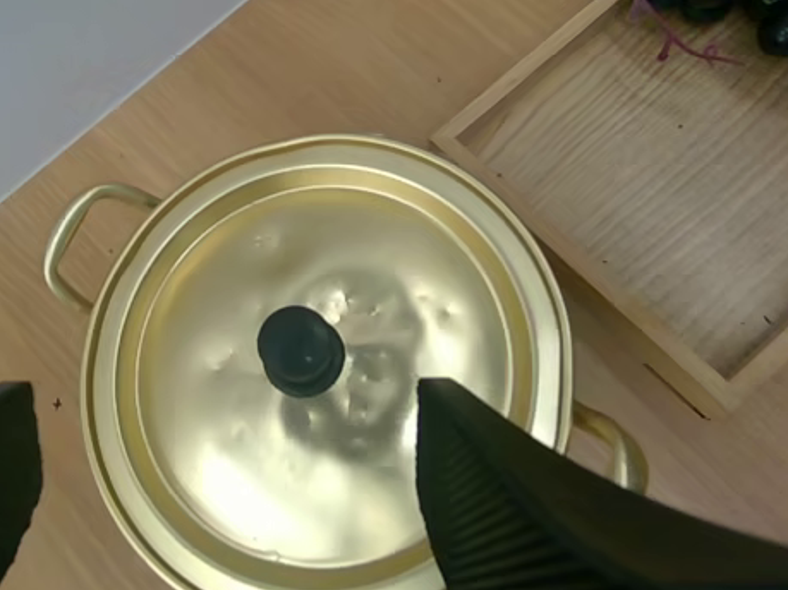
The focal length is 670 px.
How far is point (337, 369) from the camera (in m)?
0.22
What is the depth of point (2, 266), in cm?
36.5
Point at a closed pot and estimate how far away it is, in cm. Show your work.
Position in the image: (423, 266)
Endpoints: (164, 581), (474, 181)
Size in the image = sqrt((474 - 164)**2 + (581 - 181)**2) = 506 px
True size ~ 17.4 cm
Depth = focal length * true size / size in the image = 670 * 17.4 / 506 = 23.0 cm
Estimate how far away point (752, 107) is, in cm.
29.4
